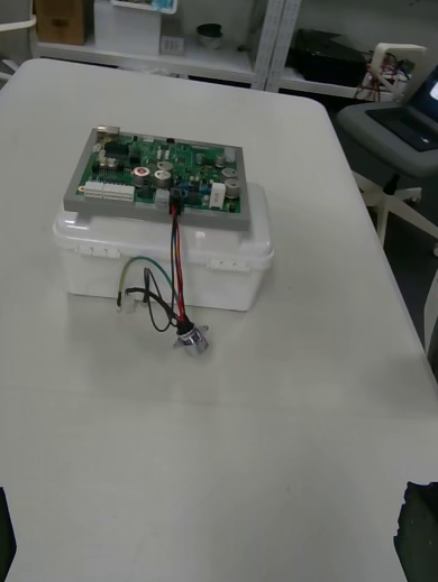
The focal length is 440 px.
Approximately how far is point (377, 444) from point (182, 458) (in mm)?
213

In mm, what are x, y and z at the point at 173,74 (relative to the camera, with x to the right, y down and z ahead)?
(-267, -1277, 2608)

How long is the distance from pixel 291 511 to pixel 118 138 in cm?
46.0

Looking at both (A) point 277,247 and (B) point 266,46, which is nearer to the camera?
(A) point 277,247

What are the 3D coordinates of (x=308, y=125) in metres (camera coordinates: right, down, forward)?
(0.207, -0.387, 1.031)

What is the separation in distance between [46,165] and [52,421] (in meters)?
0.479

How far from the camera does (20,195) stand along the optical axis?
67.5cm

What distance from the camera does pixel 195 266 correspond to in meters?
0.505

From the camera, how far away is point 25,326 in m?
0.509

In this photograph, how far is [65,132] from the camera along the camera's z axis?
0.828m

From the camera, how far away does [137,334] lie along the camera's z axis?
0.526 m

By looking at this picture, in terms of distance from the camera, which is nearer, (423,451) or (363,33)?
(423,451)

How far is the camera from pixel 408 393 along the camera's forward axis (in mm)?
530

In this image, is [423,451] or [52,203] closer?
[423,451]

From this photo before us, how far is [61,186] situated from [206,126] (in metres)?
0.371

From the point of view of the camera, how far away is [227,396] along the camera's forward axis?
1.595ft

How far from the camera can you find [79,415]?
44.3 cm
